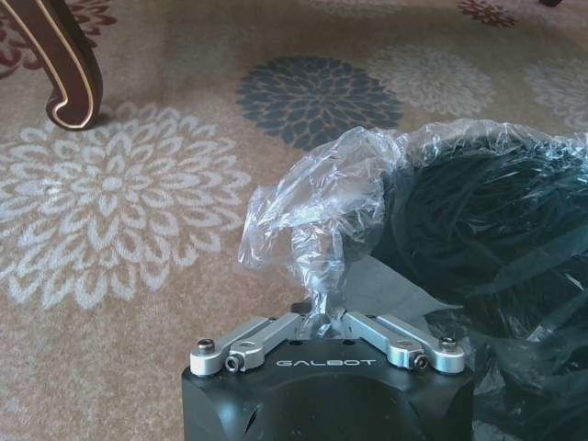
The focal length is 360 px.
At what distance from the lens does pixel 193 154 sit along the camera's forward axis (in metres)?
0.663

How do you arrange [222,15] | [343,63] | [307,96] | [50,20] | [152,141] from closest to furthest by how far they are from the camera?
1. [50,20]
2. [152,141]
3. [307,96]
4. [343,63]
5. [222,15]

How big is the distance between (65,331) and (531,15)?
5.509 feet

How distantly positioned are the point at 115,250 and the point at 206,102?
385mm

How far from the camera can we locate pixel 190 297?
49.6cm

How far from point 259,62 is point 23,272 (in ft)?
2.206

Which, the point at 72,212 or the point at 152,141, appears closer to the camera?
the point at 72,212

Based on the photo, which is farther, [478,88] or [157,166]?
[478,88]

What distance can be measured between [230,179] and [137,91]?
1.048ft

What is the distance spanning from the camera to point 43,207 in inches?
21.83

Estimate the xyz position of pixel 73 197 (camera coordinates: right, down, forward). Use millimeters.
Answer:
(-352, -43, 571)

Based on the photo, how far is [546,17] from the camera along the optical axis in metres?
1.298

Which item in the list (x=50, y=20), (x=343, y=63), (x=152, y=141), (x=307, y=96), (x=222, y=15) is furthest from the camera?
(x=222, y=15)

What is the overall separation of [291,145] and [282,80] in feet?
0.752

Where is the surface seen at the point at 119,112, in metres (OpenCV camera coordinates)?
(-0.346, -0.222, 0.708)

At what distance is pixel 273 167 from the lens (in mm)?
668

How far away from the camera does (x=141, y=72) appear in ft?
2.626

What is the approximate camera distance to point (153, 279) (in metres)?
0.504

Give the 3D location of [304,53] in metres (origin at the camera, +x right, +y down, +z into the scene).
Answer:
(0.023, -0.444, 0.932)

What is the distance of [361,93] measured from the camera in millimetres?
853

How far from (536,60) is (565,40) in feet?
0.776

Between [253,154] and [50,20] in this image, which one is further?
[253,154]

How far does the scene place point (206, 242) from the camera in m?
0.553
